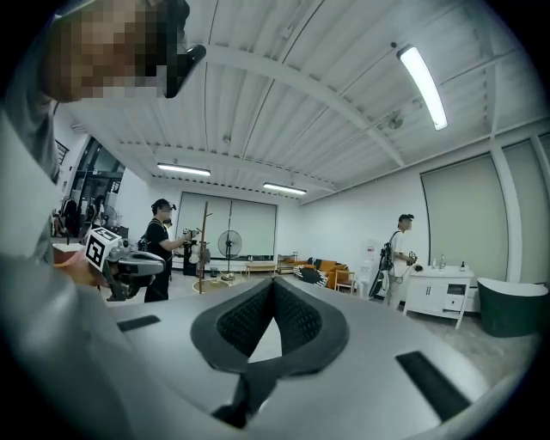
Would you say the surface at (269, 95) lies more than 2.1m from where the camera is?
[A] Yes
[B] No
[B]
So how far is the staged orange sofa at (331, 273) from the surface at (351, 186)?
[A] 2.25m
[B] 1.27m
[A]
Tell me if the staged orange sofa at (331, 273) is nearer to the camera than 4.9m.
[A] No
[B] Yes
[B]
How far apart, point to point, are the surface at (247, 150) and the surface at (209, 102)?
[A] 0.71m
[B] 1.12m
[B]
